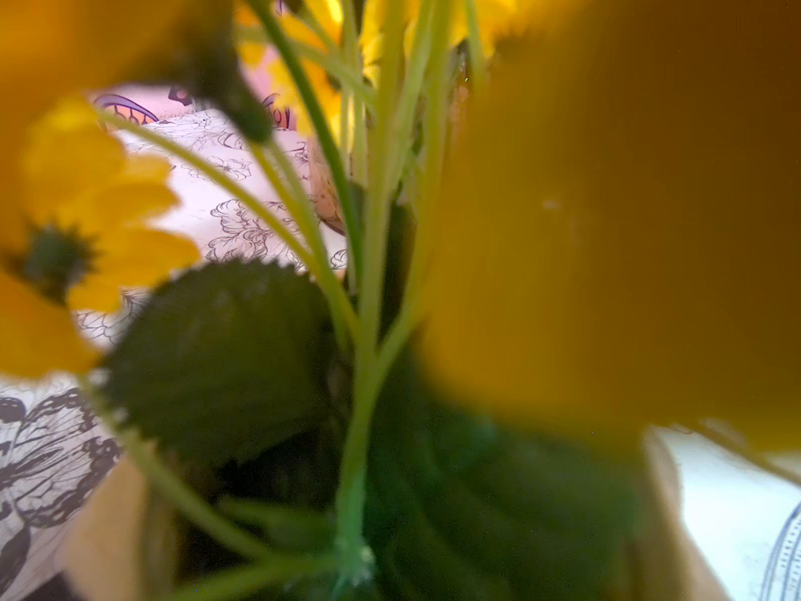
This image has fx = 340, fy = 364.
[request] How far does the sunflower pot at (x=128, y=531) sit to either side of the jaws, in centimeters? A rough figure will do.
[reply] 5 centimeters to the left
